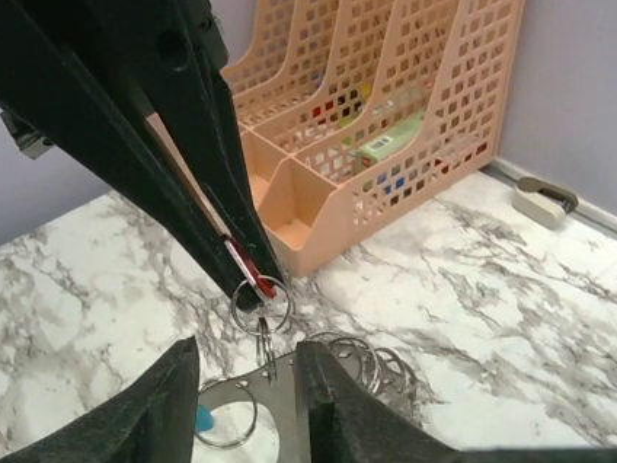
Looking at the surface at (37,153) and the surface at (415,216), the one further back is the surface at (415,216).
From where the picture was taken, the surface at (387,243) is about 64.8 cm away.
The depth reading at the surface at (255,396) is 50.7 cm.
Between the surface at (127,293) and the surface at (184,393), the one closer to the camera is the surface at (184,393).
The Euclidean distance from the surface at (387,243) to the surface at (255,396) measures 23.7 cm.
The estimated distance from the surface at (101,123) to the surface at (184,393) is 7.0 cm.
